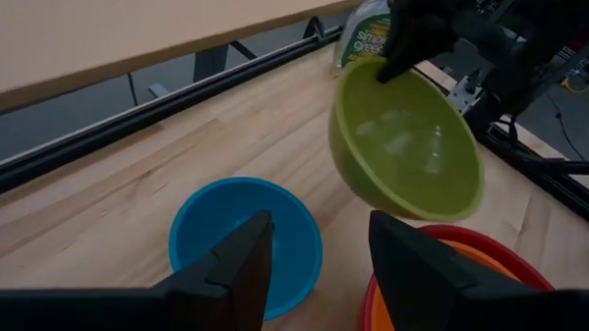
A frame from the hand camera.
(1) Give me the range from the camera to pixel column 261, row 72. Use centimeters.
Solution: 60.3
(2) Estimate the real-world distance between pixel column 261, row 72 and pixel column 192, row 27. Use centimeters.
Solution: 14.1
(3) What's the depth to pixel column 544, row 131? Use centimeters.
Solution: 267.1
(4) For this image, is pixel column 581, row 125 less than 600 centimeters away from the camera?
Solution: yes
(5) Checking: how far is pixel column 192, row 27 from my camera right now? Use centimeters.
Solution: 56.3
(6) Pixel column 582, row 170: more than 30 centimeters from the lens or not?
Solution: yes
